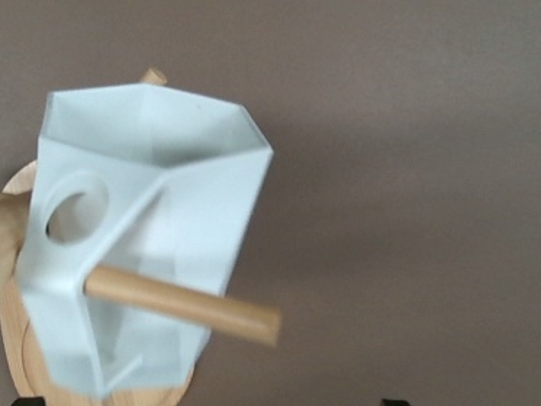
> How far is the spot at pixel column 19, row 176 from me, looking through this camera?
15.3 inches
> Let me know the depth of the cup @ column 142, row 237.
6.6 inches
> Please tell me the depth of the spot at pixel column 160, row 369 as seen from the camera.
8.1 inches
